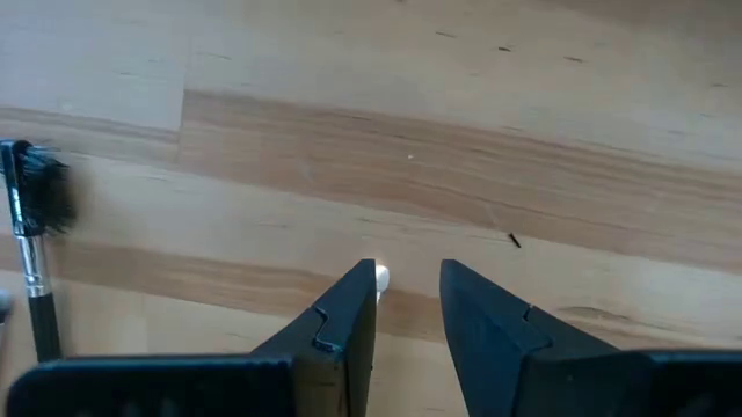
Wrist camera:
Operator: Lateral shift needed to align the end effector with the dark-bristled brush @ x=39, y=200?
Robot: 11.6 cm to the left, roughly.
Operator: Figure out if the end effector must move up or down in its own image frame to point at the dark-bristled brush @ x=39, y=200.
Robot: Up, in the image.
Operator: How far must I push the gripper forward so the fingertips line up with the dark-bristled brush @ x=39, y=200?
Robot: Around 1.4 cm to go.
